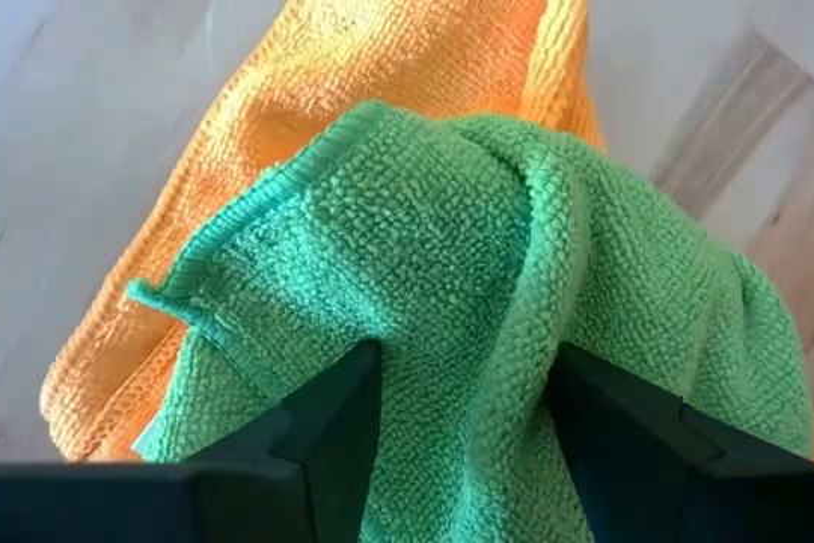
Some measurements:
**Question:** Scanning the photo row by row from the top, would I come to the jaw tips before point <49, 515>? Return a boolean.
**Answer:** True.

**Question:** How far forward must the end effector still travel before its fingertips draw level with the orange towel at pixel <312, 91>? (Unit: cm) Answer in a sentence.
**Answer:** Only counting the approach direction, the orange towel at pixel <312, 91> is forward of the fingertip plane by 2.9 centimeters.

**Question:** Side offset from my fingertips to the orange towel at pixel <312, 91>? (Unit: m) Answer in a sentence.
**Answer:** The lateral move that lines the hand up with the orange towel at pixel <312, 91> is 0.037 meters to the left.

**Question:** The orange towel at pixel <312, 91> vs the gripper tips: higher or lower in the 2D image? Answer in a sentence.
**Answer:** The orange towel at pixel <312, 91> is higher in the 2D image.

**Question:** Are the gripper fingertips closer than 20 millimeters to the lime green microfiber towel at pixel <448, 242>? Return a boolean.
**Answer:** False

